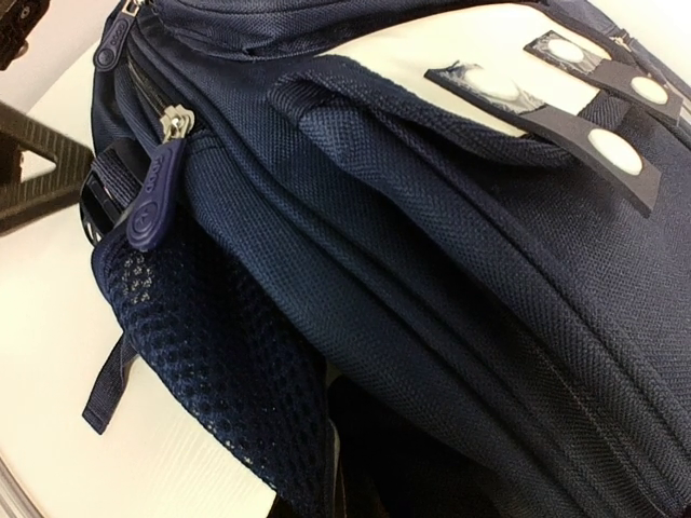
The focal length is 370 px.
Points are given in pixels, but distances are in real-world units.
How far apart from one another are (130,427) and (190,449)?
0.169ft

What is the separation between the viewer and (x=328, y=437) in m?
0.070

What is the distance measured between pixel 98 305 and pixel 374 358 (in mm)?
272

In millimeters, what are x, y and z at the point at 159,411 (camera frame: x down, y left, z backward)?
(105, 123, -222)

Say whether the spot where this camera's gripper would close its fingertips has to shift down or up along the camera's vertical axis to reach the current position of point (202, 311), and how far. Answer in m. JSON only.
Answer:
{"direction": "up", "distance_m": 0.040}

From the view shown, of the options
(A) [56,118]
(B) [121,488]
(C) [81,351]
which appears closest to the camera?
(B) [121,488]

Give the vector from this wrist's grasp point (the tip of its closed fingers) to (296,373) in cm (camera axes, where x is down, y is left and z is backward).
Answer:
(-2.7, 1.1, 1.7)

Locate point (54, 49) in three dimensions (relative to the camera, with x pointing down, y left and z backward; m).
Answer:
(-0.317, 0.426, -0.383)

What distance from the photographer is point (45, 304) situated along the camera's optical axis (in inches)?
10.25

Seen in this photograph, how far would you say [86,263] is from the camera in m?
0.272

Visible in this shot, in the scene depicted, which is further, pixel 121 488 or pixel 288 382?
pixel 121 488

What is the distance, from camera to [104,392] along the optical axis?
22.5 centimetres

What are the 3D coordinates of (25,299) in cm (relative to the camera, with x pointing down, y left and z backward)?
(3.7, 29.5, -26.4)

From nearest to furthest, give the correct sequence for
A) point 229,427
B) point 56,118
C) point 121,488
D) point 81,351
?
point 229,427, point 121,488, point 81,351, point 56,118

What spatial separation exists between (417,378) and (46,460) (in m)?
0.321

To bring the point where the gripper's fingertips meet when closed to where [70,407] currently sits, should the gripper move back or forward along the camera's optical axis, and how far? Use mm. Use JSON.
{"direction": "forward", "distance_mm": 132}

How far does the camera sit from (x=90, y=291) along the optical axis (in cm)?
26.1

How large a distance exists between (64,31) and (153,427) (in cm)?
56.5

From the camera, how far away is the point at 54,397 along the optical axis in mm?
229

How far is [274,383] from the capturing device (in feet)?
0.245

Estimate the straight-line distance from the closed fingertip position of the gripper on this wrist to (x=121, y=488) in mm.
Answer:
222

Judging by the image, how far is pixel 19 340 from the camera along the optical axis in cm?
25.0

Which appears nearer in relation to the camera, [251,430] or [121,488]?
[251,430]

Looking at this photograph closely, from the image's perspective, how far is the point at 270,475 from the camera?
6.1cm

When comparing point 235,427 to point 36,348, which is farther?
point 36,348

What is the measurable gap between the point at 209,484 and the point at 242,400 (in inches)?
7.42

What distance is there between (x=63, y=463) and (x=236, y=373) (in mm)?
275
